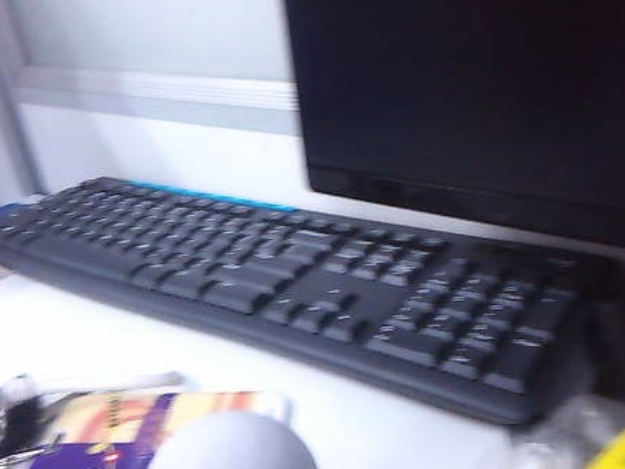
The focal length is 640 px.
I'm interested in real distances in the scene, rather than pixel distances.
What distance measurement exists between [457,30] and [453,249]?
0.533 feet

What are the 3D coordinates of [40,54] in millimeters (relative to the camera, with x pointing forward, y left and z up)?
(620, 260, 172)

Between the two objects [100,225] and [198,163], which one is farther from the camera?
[198,163]

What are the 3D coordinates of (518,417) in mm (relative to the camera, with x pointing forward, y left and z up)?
(264, -85, -75)

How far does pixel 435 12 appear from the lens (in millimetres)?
263

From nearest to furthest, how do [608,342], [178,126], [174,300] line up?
[608,342], [174,300], [178,126]

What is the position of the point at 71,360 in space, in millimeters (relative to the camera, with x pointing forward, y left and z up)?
(377, 142, -75)

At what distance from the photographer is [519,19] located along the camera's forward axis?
244 mm

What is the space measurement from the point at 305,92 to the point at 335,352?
5.13 inches

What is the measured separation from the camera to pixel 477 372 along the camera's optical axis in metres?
0.282

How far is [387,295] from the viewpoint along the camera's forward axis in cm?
35.0

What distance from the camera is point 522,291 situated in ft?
1.106

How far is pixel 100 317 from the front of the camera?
419 mm

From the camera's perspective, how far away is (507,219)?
0.929 feet

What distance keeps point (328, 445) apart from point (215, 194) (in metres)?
0.296

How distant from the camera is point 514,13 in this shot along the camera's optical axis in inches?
9.62

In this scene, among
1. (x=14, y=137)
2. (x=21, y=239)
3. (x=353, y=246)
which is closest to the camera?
(x=353, y=246)

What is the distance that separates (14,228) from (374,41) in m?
0.344

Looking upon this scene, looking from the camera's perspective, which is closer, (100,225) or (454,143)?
(454,143)

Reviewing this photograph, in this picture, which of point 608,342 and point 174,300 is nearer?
point 608,342

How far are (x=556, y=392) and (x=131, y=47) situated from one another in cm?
43.4

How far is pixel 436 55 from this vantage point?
271 mm

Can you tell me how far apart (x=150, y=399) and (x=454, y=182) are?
7.36 inches
